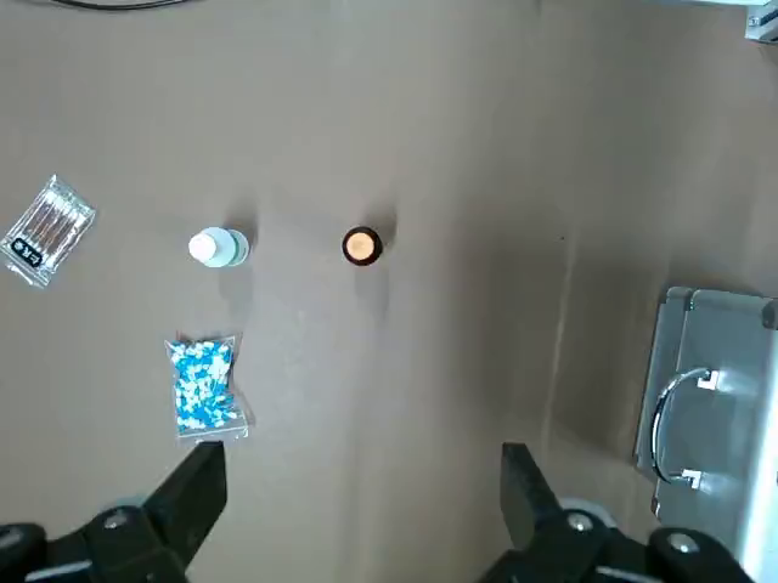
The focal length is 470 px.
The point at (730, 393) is 21.2 cm above the table.
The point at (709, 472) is 20.4 cm above the table.
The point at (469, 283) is 0.0 cm above the table.
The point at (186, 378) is 1.5 cm above the table.
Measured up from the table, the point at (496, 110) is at 0.0 cm.
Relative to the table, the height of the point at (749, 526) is 25.7 cm.
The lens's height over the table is 60.4 cm.
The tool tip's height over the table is 45.3 cm.
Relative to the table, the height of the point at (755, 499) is 25.7 cm.
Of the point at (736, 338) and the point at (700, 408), the point at (700, 408) is lower.
